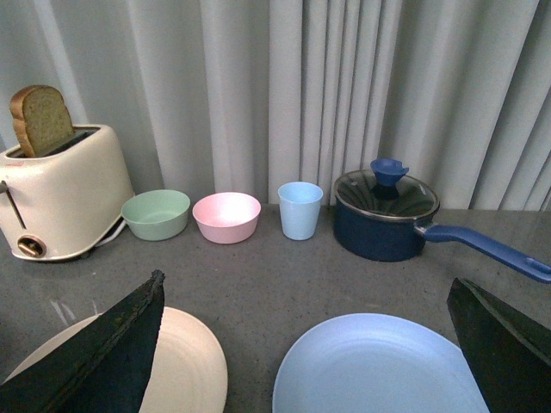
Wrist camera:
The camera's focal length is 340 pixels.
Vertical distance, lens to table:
34.9 cm
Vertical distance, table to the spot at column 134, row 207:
3.3 cm
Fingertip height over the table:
27.7 cm
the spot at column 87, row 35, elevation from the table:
30.2 cm
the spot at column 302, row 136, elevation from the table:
14.3 cm
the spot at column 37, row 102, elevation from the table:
22.1 cm
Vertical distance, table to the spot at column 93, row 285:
0.0 cm
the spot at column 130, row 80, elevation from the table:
22.8 cm
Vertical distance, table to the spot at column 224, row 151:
11.4 cm
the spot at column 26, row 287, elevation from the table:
0.0 cm
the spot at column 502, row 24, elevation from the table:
32.3 cm
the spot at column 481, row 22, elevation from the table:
32.5 cm
